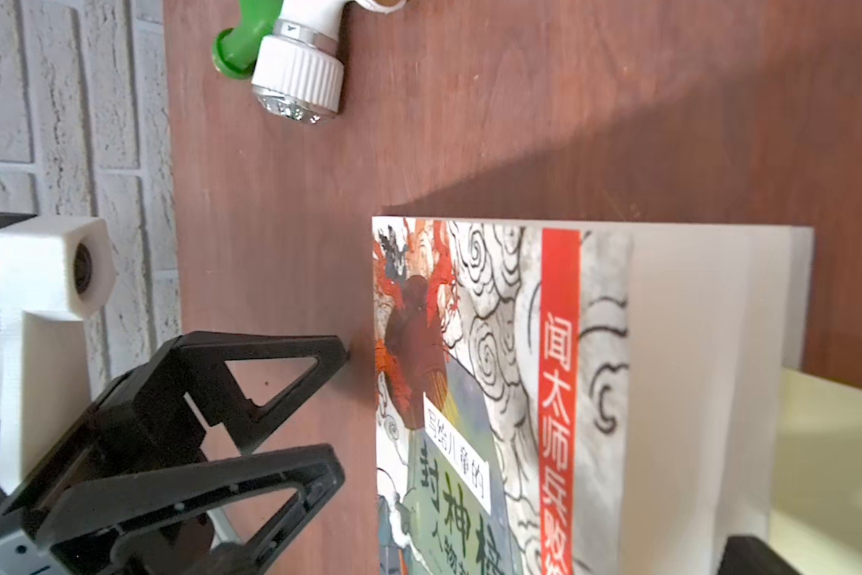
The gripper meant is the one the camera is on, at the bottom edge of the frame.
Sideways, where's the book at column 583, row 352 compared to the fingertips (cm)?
right 1.7 cm
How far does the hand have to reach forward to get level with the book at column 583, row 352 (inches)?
0.8 in
